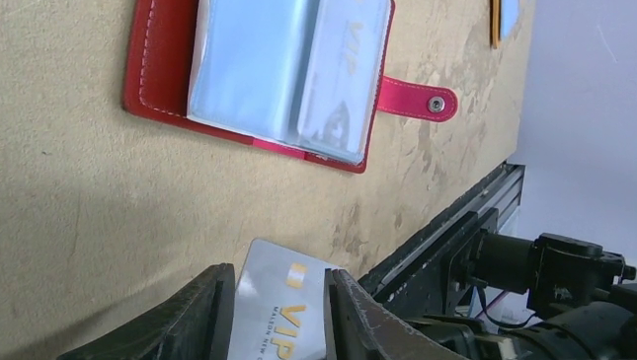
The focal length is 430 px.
[request] Is it the case that the black rail @ [439, 241] lies farther from the camera than pixel [621, 155]? (yes/no)
[reply] no
[request] Is the grey-white VIP credit card @ [280, 330] nearer than 5 inches to the camera or not? (yes/no)
[reply] no
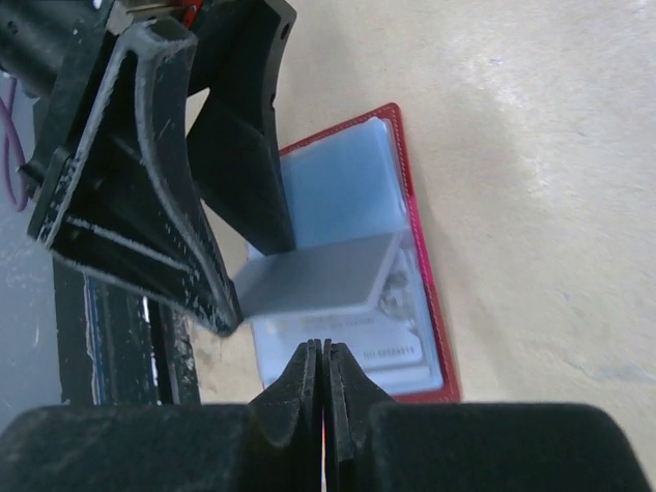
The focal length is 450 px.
[request] Is it the case that pixel [569, 179] lies farther from the camera than pixel [81, 214]? (yes/no)
[reply] yes
[request] Is the pale grey-white printed card @ [381, 345] nearer than 20 inches to the camera or not? (yes/no)
[reply] yes
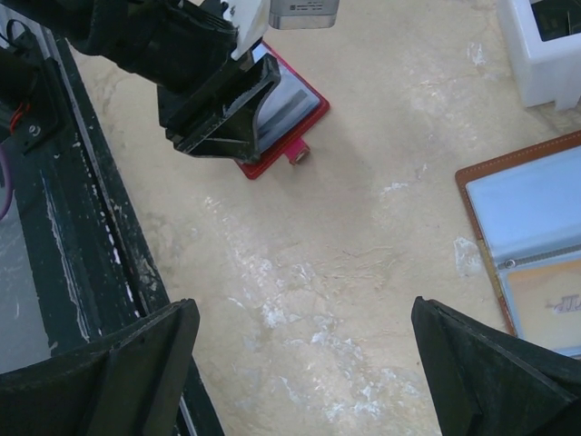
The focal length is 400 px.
[request] Is it the case that the card holder @ [292, 111] lies farther from the camera than the brown fold-out holder @ [567, 244]? (yes/no)
[reply] yes
[request] Is pixel [93, 333] nearer than 29 inches to the camera or not? (yes/no)
[reply] yes
